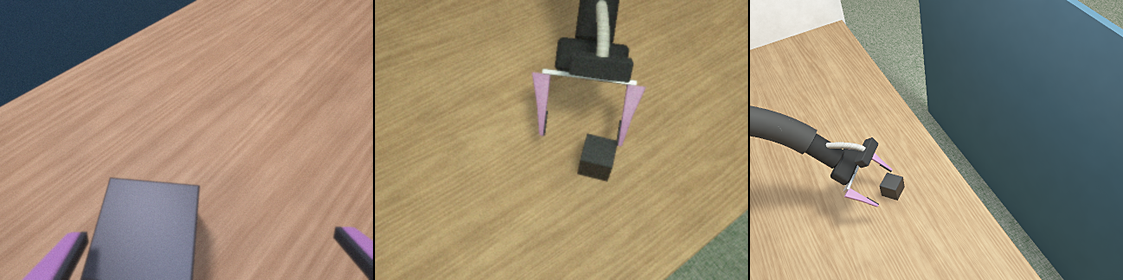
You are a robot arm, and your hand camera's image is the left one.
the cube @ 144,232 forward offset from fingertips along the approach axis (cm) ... 0.8
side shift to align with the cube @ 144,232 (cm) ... 2.8 to the left
